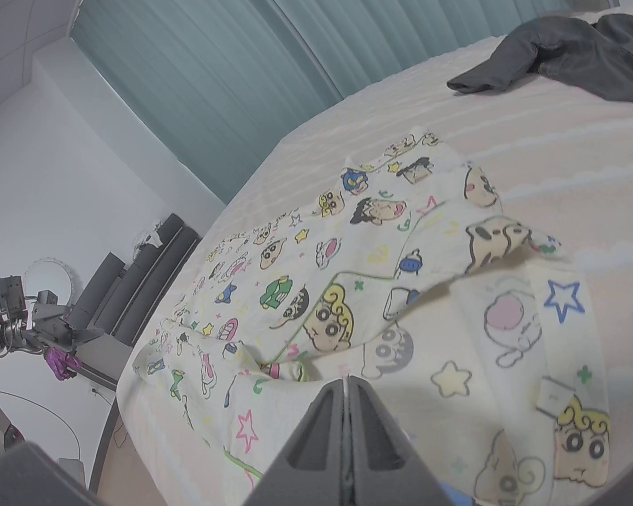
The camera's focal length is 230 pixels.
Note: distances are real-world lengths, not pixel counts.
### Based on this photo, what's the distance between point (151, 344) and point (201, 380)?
About 27.6 cm.

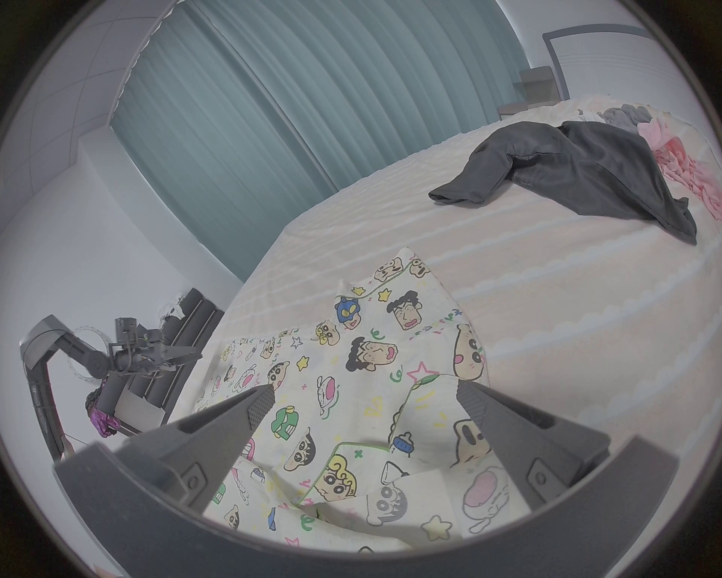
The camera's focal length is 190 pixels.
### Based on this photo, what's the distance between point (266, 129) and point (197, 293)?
About 171.3 cm.

